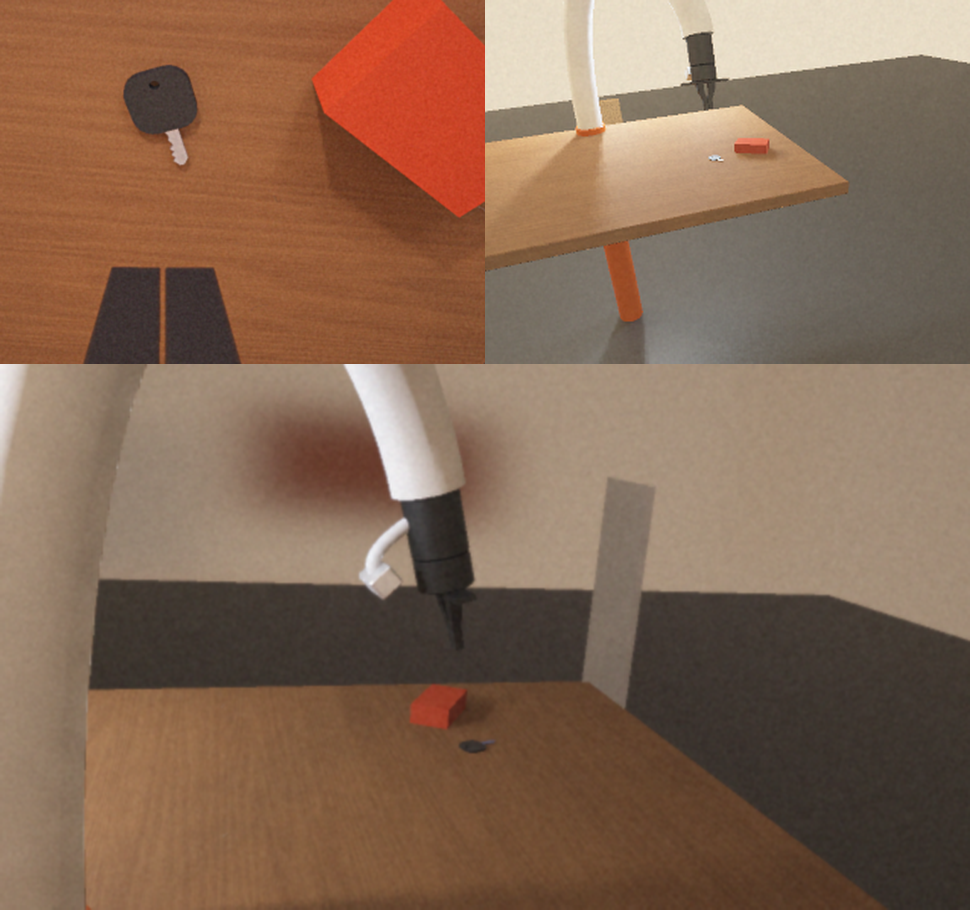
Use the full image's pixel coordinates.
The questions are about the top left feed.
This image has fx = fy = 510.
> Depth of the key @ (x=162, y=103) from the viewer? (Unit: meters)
0.206 m.
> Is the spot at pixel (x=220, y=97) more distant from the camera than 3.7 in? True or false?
True.
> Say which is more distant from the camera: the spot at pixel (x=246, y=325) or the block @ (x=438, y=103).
The spot at pixel (x=246, y=325).
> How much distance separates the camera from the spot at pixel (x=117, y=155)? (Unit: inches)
8.8 in.
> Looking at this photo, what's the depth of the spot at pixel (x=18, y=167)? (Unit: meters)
0.222 m.
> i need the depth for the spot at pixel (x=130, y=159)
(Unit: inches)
8.9 in.
